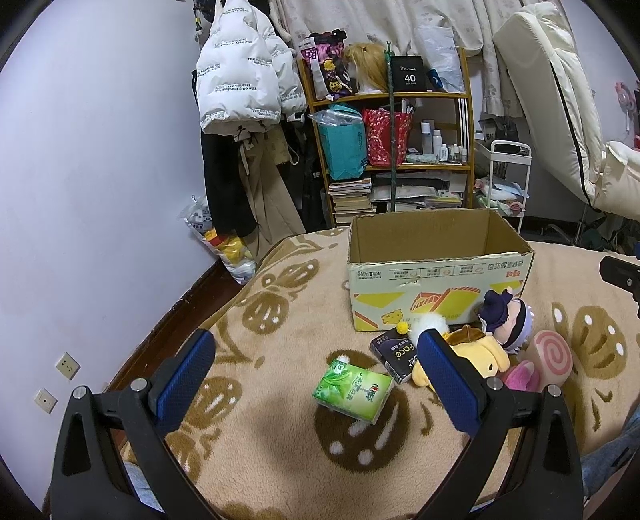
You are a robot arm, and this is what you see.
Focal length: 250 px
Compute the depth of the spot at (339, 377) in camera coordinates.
25 centimetres
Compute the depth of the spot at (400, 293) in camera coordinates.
28 centimetres
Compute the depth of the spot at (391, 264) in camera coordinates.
26 centimetres
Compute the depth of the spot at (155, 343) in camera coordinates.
91 centimetres
